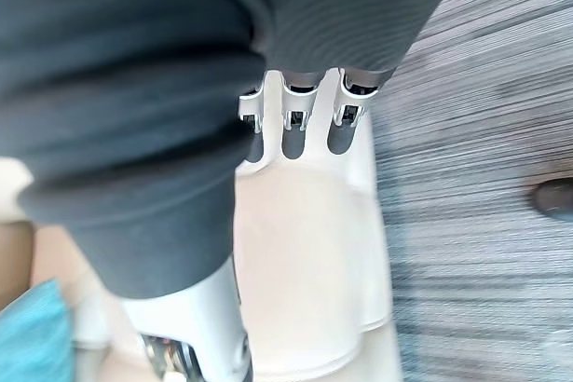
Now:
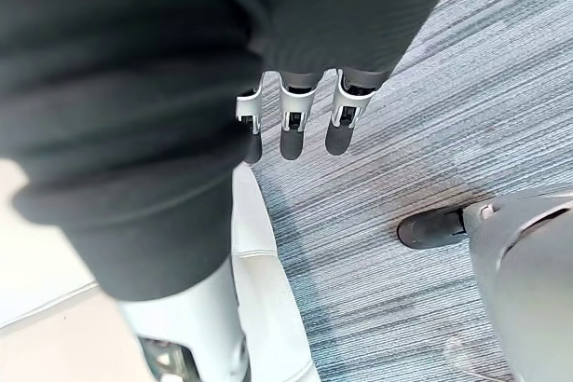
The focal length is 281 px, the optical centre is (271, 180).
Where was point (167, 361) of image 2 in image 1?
on the gripper
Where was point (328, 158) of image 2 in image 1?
[462, 98]
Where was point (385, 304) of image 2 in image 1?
[487, 277]
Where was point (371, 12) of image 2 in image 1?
on the gripper
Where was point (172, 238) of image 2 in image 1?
on the gripper
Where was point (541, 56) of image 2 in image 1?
out of view
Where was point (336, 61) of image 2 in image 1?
on the gripper
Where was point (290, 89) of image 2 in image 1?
on the gripper
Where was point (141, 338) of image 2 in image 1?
on the gripper
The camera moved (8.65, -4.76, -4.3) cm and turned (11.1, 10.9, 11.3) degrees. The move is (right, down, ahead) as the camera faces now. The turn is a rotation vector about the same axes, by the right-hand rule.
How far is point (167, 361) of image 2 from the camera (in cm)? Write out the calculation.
In image 1: it moves with the camera, so can't triangulate
Depth ~ 7.2 cm
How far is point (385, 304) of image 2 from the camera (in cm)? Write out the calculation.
In image 1: (487, 277)
Lens distortion: small
With the camera's turn undone = (487, 277) rotated by (-11.1, -10.9, -11.3) degrees = (442, 287)
Shift in x = 442 - 385 = 57 px
Pixels from centre = 442 - 271 = 171 px
Depth = (focal length * move right - pixels from centre * move ahead) / shift = (281 * 8.65 - 171 * (-4.3)) / 57 = (2430.65 - (-735.3)) / 57 = 3165.95 / 57 = 55.5 cm
